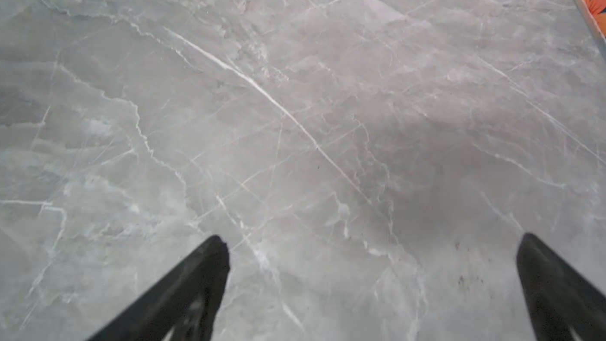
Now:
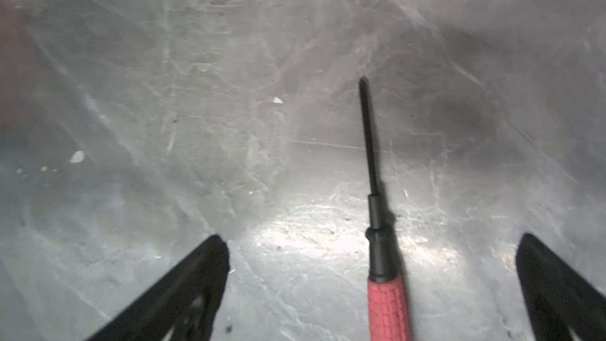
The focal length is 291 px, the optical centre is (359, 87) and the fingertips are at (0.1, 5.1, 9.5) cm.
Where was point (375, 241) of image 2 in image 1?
out of view
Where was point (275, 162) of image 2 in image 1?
out of view
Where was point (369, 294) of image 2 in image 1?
out of view
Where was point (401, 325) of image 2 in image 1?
out of view
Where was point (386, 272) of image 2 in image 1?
out of view
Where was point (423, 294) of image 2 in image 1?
out of view
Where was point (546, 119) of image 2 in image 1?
out of view
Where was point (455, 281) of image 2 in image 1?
out of view
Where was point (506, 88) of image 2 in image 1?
[319, 331]
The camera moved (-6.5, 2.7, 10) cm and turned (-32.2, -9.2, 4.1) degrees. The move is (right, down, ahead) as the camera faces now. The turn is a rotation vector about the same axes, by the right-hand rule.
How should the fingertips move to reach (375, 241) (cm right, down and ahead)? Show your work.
Match in image 1: out of view, so can't triangulate
Depth ≈ 16.6 cm
Right of the camera ≈ 0.9 cm
Down from the camera ≈ 8.2 cm
From the fingertips = (right, down, depth) - fingertips = (0.9, 8.2, 16.6) - (0.1, 5.1, 9.5) = (0.8, 3.1, 7.1) cm
Would closing now pinch that exact spot? no
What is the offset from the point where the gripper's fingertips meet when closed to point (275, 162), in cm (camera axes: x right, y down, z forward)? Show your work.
Match in image 1: out of view, so can't triangulate
Depth ≈ 19.2 cm
Right of the camera ≈ -5.6 cm
Down from the camera ≈ 4.6 cm
From the fingertips = (right, down, depth) - fingertips = (-5.6, 4.6, 19.2) - (0.1, 5.1, 9.5) = (-5.7, -0.5, 9.7) cm
Would closing now pinch that exact spot? no
